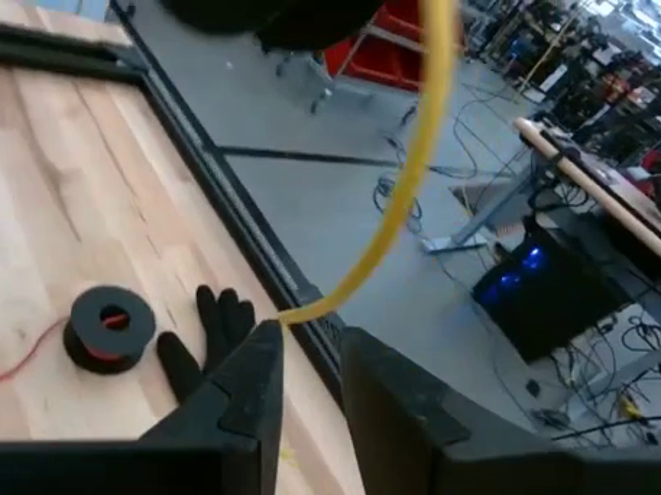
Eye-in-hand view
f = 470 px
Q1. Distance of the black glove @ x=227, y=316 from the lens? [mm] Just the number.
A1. 459

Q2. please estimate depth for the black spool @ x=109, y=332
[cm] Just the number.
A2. 36.6

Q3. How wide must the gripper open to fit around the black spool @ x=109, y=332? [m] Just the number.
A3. 0.062

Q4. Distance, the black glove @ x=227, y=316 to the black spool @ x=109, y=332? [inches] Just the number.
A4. 4.9

